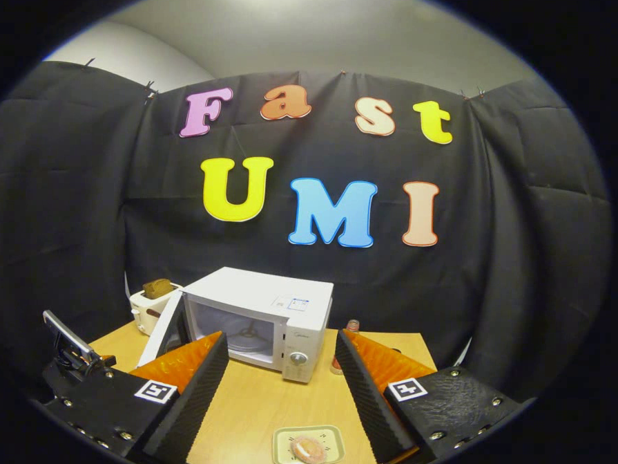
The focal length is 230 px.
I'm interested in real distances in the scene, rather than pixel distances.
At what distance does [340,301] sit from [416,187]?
634 mm

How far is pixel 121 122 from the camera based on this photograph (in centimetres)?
74.8

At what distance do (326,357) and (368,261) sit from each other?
463 millimetres

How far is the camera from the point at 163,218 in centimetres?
86.4

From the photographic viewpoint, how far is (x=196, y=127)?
868 mm

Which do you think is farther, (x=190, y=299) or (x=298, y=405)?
(x=190, y=299)

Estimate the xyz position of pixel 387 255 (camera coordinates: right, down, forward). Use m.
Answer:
(0.325, 0.106, 0.873)

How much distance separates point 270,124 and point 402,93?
68.8 centimetres

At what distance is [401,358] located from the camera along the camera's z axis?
100 millimetres

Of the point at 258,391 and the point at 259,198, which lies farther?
the point at 259,198

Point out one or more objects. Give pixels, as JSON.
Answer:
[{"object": "small pale plate", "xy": [282, 449]}]

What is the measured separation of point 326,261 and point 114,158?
1216mm

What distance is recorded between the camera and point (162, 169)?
2.805ft

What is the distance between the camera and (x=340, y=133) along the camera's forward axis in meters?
0.87

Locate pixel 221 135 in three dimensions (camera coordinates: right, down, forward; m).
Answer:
(-0.388, -0.519, 0.885)

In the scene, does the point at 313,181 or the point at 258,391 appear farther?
the point at 313,181

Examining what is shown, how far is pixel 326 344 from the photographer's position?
0.67 metres

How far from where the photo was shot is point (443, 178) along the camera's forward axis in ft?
2.69
